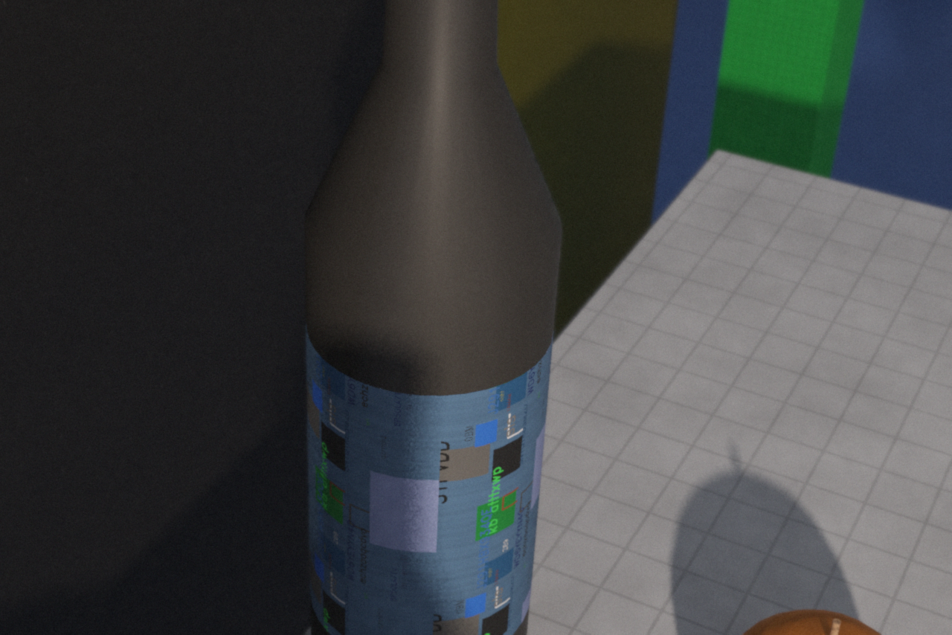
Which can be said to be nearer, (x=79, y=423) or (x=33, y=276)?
(x=33, y=276)

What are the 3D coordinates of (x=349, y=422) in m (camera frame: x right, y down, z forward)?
(-0.037, 0.031, 0.477)

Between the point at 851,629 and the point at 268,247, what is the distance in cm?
47.3

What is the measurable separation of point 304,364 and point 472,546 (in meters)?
0.50

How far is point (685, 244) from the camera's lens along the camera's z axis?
835mm

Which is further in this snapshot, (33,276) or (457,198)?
(33,276)

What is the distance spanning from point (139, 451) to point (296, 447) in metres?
0.18

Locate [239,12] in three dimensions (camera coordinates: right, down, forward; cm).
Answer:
(-11.8, -15.3, 80.5)

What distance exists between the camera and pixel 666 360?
0.75 meters

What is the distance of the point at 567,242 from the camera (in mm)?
2019

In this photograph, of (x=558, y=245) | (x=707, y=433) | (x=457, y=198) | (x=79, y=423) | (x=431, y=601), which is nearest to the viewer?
(x=457, y=198)

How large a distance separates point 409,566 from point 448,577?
1.3 centimetres

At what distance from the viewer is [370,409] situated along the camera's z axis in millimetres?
470

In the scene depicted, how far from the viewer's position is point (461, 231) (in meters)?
0.44

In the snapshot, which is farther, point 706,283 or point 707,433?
point 706,283

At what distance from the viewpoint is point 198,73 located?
30.98 inches

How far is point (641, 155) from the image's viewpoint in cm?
219.6

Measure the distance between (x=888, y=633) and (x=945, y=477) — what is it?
0.342 ft

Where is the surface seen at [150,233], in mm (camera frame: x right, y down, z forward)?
(-160, -41, 790)

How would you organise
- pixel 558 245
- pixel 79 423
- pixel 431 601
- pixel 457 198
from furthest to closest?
pixel 79 423 > pixel 431 601 > pixel 558 245 > pixel 457 198

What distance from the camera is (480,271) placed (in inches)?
17.49

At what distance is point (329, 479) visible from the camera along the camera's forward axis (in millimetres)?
497

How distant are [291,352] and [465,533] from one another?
0.48 m
